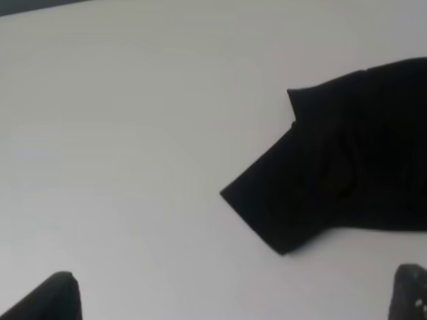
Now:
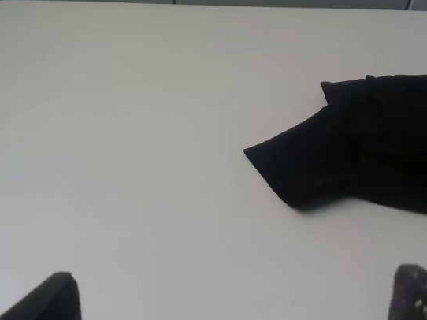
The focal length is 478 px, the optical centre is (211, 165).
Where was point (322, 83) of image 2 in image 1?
[289, 91]
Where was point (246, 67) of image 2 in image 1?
[204, 73]
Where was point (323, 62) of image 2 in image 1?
[286, 46]
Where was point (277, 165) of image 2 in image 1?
[256, 204]
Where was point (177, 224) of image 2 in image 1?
[171, 295]
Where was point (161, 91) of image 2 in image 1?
[120, 130]
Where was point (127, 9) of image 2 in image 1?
[54, 13]
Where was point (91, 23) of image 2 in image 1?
[21, 46]
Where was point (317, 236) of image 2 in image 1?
[305, 279]
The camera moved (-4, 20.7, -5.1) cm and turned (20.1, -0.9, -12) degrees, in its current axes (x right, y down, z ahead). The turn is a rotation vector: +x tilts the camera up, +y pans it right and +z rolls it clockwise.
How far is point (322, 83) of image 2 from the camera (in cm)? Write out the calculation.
In image 1: (289, 91)
Lens distortion: small
Corrected for the turn = (289, 91) rotated by (-20.1, 0.9, 12) degrees = (294, 278)
Shift in y = 278 - 83 = 195 px
Pixels from centre = 278 - 165 = 113 px
Depth = (focal length · move down - pixels from centre · move ahead) / shift = (478 · 20.7 - 113 · (-5.1)) / 195 = (9894.6 - (-576.3)) / 195 = 10470.9 / 195 = 53.7 cm
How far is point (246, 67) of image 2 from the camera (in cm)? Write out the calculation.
In image 1: (204, 73)
Lens distortion: small
Corrected for the turn = (204, 73) rotated by (-20.1, 0.9, 12) degrees = (213, 243)
Shift in y = 243 - 67 = 176 px
Pixels from centre = 243 - 165 = 78 px
Depth = (focal length · move down - pixels from centre · move ahead) / shift = (478 · 20.7 - 78 · (-5.1)) / 176 = (9894.6 - (-397.8)) / 176 = 10292.4 / 176 = 58.5 cm
